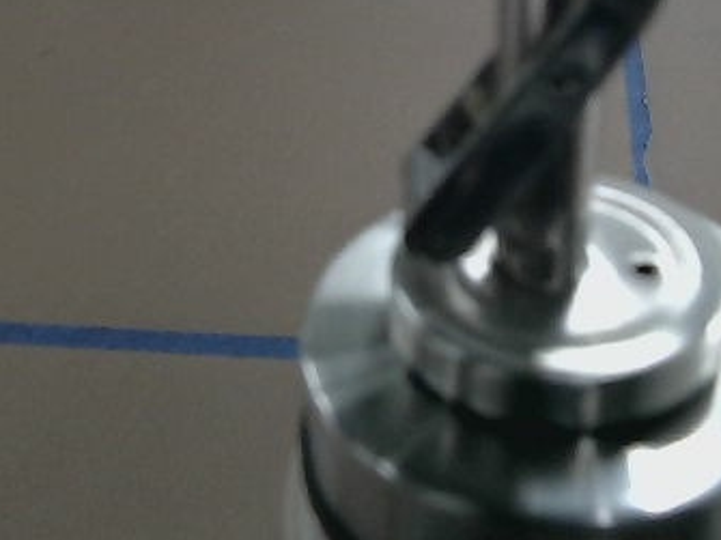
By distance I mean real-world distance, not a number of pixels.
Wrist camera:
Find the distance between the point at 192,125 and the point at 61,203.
It comes to 6.9 centimetres.
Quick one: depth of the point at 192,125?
Estimated at 44.3 centimetres.
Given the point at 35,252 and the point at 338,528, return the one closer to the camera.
The point at 338,528 is nearer.
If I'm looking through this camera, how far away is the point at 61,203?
Roughly 40.3 centimetres.
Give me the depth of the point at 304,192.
It's 40.1 centimetres away.
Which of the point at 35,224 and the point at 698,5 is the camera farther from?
That's the point at 698,5.
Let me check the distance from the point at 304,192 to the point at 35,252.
It comes to 10.1 centimetres.
